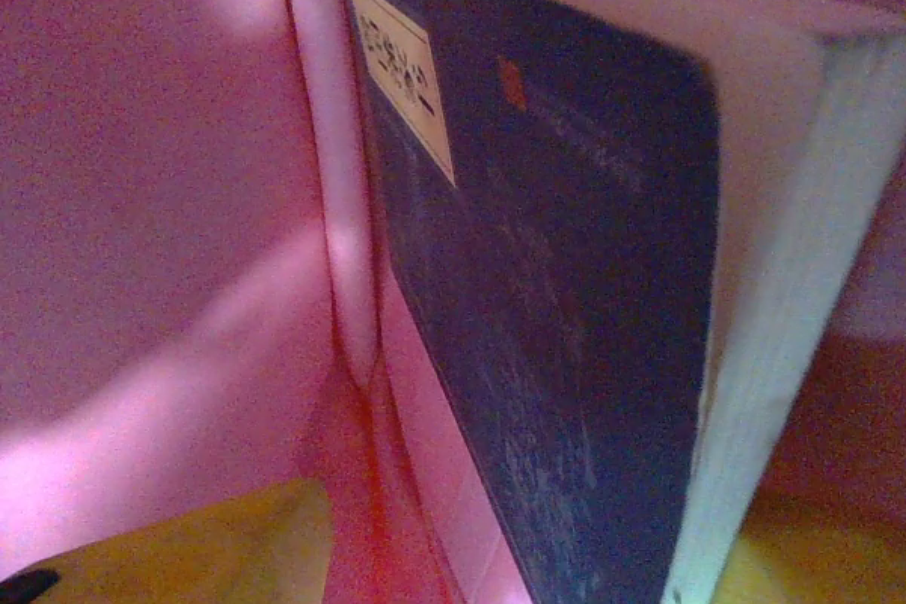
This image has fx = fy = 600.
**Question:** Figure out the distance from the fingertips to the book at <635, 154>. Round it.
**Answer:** The fingertips are 6 cm from the book at <635, 154>.

